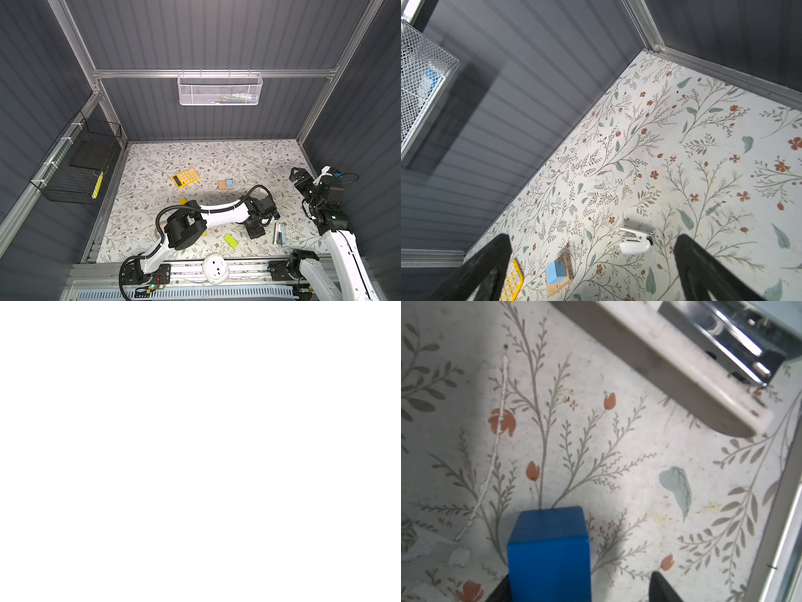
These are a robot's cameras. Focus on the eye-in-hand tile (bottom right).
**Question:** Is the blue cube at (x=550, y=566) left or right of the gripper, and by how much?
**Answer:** left: 0.011 metres

